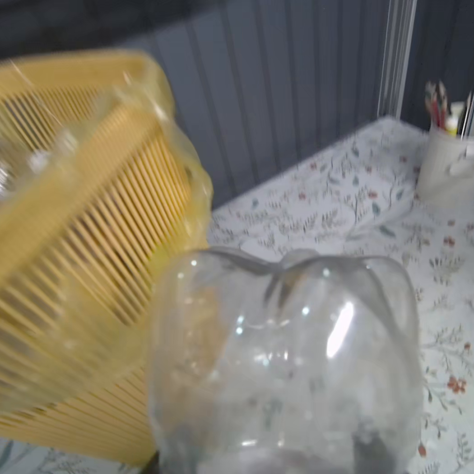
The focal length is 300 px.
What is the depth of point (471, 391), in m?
0.329
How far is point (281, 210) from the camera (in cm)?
55.9
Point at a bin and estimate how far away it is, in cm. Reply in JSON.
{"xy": [34, 223], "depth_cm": 12.1}
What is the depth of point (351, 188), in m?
0.564
